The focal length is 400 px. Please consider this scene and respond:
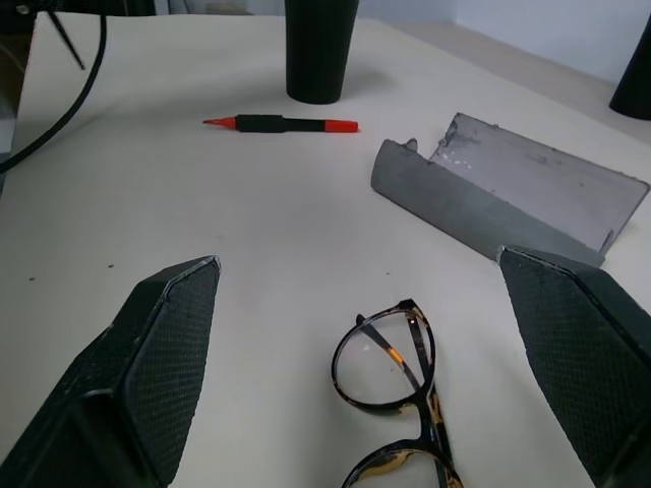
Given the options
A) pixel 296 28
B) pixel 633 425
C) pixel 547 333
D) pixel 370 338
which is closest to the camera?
pixel 633 425

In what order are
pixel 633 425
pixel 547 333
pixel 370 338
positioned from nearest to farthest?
1. pixel 633 425
2. pixel 547 333
3. pixel 370 338

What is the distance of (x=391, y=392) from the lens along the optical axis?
179 millimetres

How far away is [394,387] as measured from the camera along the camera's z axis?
180mm

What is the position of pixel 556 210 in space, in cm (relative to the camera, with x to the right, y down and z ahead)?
(17.9, -2.5, 30.5)

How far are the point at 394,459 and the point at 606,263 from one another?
0.204 metres

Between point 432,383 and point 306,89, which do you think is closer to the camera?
point 432,383

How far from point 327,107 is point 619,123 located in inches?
14.11

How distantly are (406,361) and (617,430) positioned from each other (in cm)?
13.3

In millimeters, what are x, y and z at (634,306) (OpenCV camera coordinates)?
(52, 10, 66)

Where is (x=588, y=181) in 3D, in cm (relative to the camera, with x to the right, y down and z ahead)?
(19.3, -4.5, 28.9)

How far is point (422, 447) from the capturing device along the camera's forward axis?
0.158m

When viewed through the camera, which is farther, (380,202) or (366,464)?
(380,202)

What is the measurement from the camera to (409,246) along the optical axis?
0.260 meters

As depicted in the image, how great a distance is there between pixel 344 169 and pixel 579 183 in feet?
0.570

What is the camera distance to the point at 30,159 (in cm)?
29.3

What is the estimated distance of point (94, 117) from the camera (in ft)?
1.140

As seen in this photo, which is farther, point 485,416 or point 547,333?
point 485,416

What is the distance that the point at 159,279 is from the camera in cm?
7.7

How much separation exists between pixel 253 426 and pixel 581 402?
0.124m

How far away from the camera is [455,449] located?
0.161m

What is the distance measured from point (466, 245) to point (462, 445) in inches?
5.44

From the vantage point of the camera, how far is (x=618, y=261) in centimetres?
26.5
